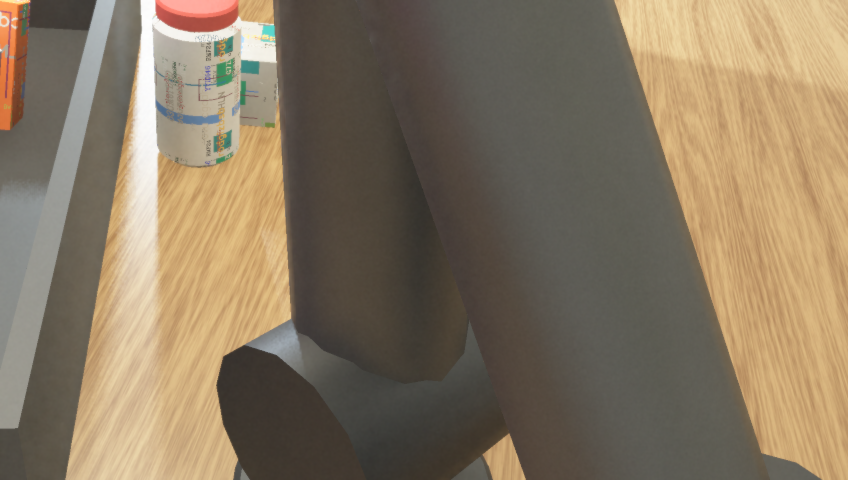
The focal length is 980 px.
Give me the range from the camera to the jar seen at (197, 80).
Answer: ~72.6 cm
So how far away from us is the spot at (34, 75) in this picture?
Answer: ~85.0 cm
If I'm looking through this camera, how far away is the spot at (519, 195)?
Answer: ~30.1 cm
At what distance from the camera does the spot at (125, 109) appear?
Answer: ~80.7 cm
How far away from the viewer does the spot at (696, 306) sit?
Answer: ~31.7 cm
